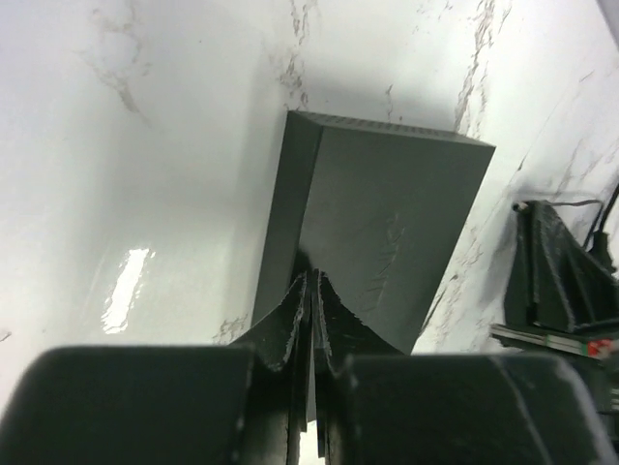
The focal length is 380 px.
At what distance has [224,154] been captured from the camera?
0.138 meters

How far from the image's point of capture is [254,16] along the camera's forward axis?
0.122 m

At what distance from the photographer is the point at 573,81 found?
229mm

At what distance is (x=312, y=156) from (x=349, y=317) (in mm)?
59

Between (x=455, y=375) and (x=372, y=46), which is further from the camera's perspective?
(x=372, y=46)

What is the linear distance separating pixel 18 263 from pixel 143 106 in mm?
64

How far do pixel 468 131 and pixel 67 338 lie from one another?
0.207 meters

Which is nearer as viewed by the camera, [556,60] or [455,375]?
[455,375]

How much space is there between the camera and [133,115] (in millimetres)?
117

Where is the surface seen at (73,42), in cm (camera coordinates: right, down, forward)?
(-6.6, -5.2, 10.1)

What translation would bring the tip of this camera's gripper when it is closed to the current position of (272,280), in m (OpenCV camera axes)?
(-0.017, 0.001, 0.012)

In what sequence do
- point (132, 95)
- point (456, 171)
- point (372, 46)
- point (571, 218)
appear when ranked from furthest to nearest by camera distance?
point (571, 218) > point (456, 171) > point (372, 46) > point (132, 95)

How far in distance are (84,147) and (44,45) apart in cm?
2.8

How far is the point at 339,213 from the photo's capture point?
0.150 metres

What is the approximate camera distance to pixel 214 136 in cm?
13.3

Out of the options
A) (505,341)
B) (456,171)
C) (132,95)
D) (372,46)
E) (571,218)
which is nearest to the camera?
(132,95)

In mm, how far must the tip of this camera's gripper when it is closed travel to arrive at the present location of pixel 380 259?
43

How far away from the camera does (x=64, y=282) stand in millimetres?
129

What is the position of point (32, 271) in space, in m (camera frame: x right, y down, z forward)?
(-0.093, 0.012, 0.123)

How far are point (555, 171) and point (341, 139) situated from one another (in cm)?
21.4

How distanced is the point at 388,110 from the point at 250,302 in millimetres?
107

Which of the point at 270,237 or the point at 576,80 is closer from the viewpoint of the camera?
the point at 270,237

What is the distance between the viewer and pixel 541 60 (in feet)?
0.671

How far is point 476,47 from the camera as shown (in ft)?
0.579

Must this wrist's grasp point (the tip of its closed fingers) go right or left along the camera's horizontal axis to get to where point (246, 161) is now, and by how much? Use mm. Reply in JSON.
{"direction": "left", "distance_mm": 25}

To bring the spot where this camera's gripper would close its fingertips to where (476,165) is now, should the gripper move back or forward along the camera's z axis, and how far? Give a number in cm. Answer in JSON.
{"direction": "forward", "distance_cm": 3.4}

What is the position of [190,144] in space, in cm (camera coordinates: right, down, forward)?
(-4.3, -3.1, 13.0)
